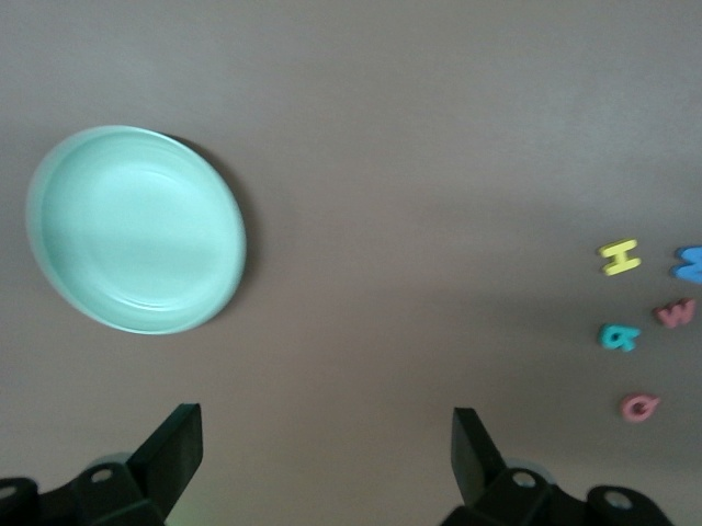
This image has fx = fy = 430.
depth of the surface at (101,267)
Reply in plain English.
The distance from the camera to the surface at (101,267) comes out to 0.431 m.
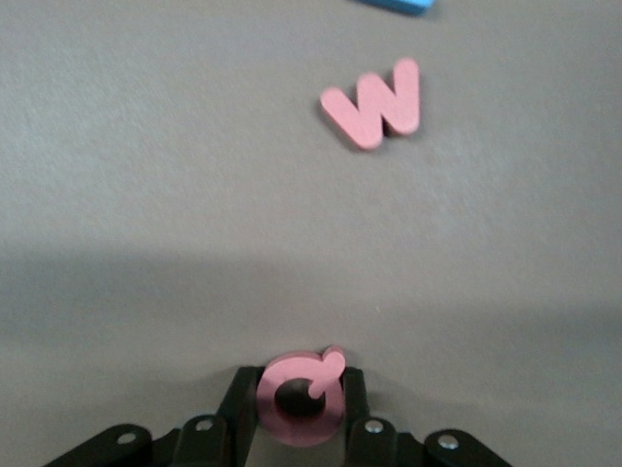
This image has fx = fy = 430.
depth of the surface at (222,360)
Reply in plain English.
The distance from the camera to the surface at (222,360) comes out to 0.151 m.
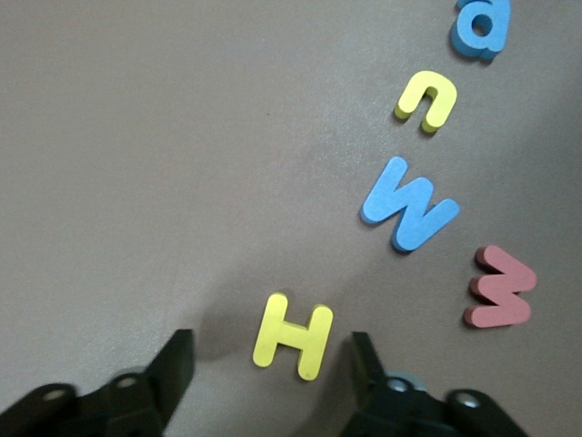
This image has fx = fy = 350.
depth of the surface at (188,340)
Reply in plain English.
The distance from the camera to the surface at (188,340) comes out to 0.150 m.
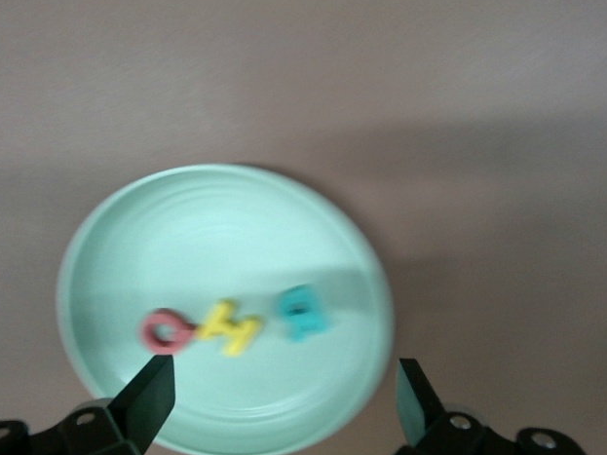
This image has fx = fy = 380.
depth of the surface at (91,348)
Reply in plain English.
The distance from the camera to the surface at (91,348) comes out to 0.247 m.
